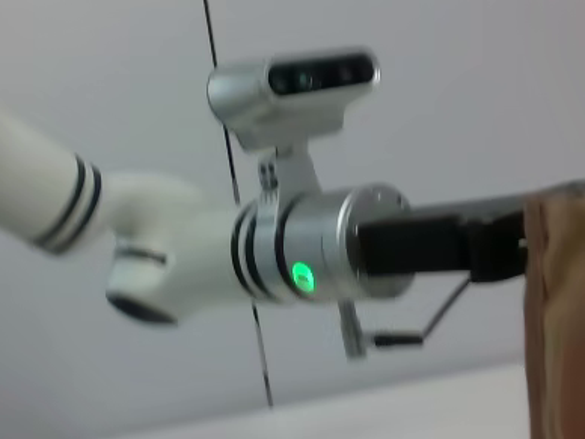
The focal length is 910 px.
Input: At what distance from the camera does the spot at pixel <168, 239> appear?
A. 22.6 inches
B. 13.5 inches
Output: A
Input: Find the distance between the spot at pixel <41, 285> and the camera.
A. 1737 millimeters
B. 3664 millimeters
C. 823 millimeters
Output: C
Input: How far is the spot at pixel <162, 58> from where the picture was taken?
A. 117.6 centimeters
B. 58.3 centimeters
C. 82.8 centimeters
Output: C
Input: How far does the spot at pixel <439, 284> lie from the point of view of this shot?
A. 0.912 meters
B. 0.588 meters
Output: A
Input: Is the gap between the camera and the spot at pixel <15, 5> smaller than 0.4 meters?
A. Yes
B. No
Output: B
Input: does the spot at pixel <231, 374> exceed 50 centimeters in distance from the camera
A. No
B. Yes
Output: B
